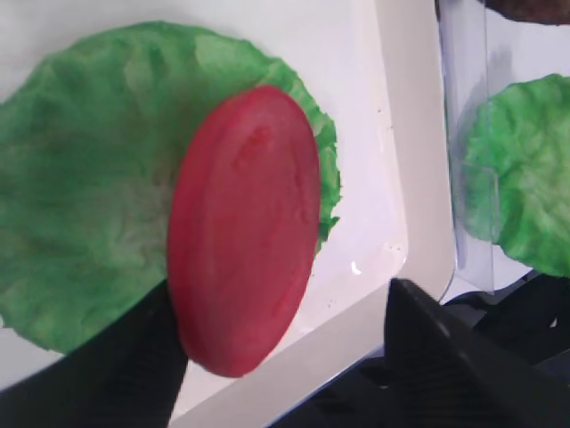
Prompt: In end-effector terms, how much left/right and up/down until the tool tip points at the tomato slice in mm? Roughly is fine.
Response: left: 12, then up: 22

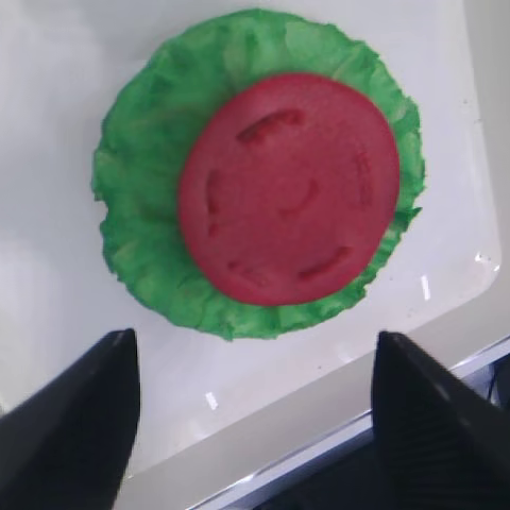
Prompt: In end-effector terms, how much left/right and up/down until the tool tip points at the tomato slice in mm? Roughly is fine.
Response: right: 12, then up: 22

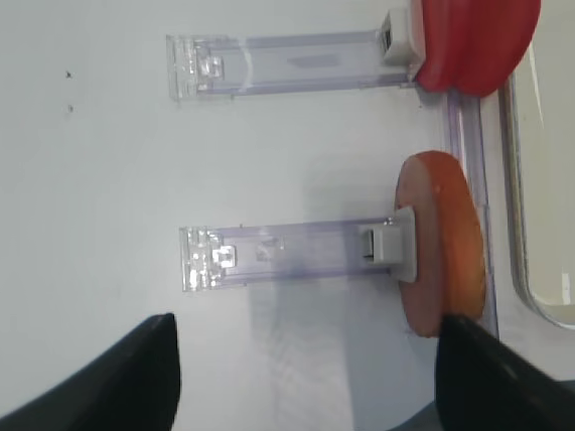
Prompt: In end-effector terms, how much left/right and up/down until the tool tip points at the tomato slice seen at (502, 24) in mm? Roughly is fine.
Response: right: 93, then up: 70

